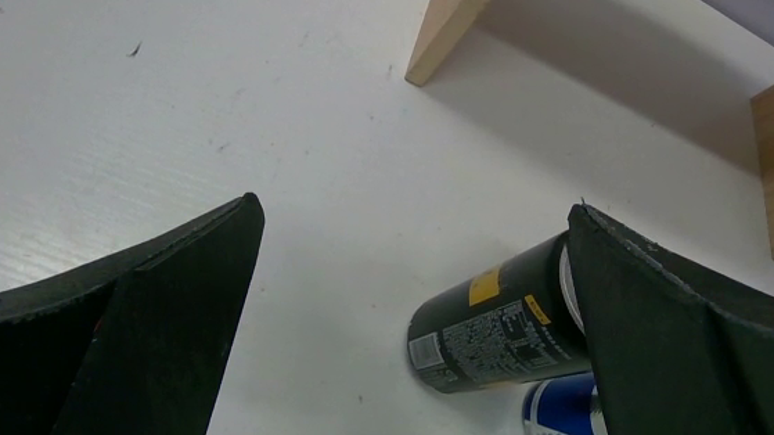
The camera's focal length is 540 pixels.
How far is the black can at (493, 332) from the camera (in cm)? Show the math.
Actual size ≈ 5.1 cm
Edges: (483, 273), (503, 383)
Size in pixels = √((503 - 483)² + (383 - 273)²) = 112 px
Distance = focal length × actual size / size in pixels = 540 × 5.1 / 112 = 24.6 cm
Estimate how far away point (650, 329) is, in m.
0.09
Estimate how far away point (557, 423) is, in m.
0.30
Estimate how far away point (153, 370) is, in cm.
9.5
